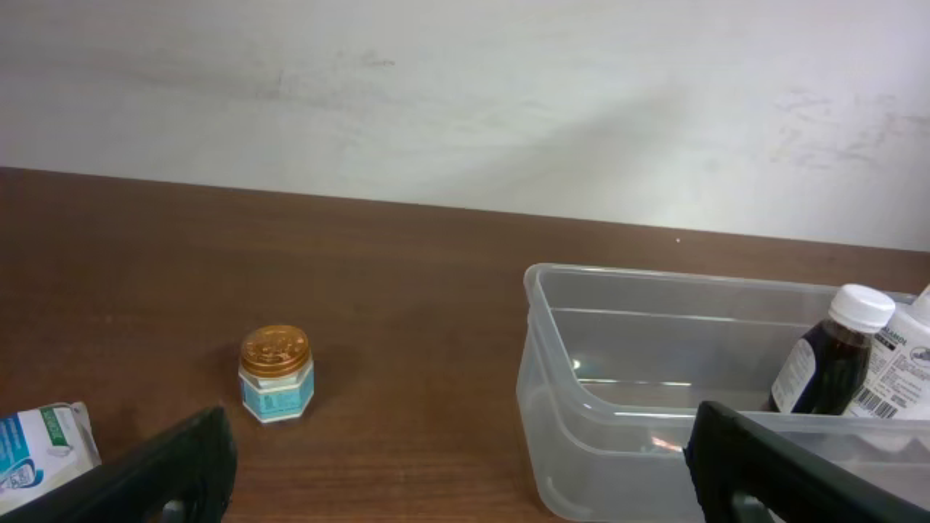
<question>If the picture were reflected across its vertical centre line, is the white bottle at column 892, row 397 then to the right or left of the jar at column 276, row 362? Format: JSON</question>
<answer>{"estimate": "left"}</answer>
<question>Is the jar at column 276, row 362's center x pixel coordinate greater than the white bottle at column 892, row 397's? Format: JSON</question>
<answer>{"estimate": "no"}</answer>
